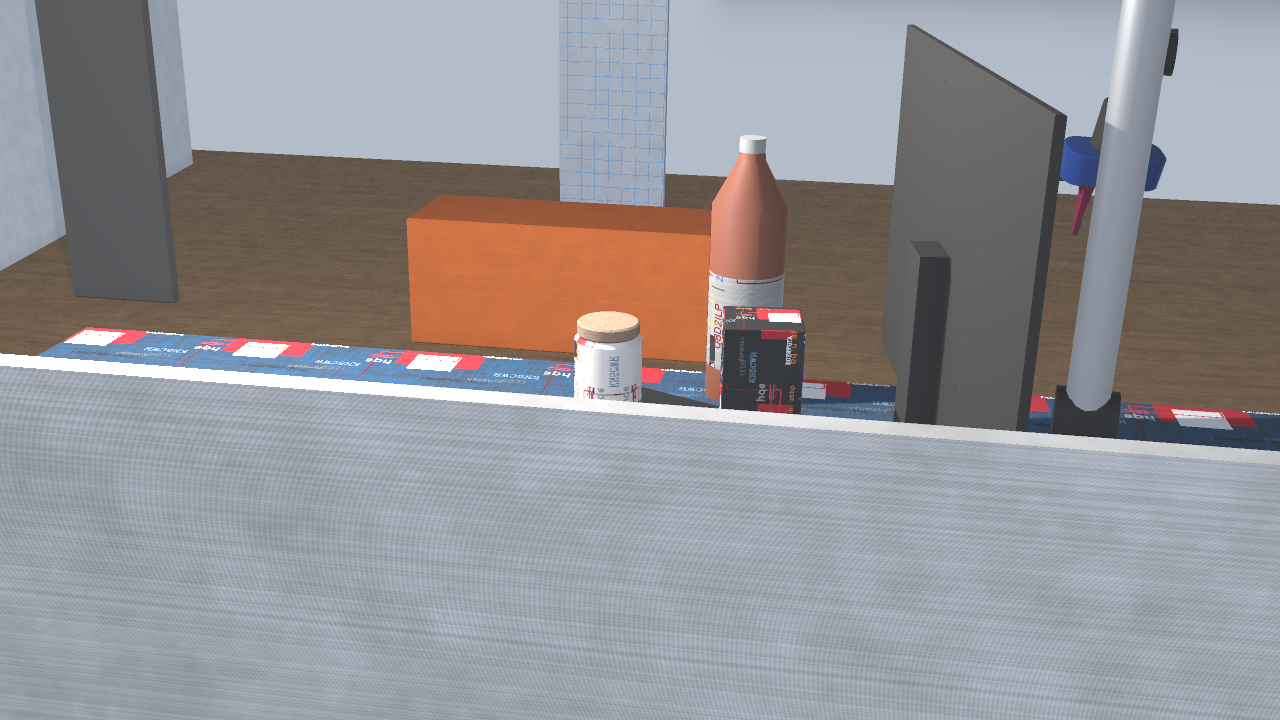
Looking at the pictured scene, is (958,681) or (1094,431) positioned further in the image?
(1094,431)

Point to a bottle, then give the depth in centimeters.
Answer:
[744,247], 149.9 centimeters

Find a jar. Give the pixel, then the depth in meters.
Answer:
(608, 357), 1.400 meters

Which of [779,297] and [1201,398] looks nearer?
[779,297]

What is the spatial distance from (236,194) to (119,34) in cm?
165.1

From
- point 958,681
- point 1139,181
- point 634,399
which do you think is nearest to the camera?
point 958,681

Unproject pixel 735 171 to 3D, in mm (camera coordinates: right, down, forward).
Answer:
(109, -215, 1502)

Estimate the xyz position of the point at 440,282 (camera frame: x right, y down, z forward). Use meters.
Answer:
(-0.546, -0.212, 3.610)

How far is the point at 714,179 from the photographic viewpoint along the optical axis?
576.9 centimetres

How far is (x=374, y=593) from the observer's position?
2.793 ft

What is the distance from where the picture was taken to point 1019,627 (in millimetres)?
786

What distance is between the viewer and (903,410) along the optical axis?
120.8cm

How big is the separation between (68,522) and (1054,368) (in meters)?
3.10

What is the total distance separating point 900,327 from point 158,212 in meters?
3.05

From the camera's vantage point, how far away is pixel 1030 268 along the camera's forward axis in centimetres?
89.7

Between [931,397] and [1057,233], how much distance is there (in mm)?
4034

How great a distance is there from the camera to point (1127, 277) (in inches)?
47.92

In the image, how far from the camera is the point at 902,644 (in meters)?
0.80

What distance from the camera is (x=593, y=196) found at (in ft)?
14.37
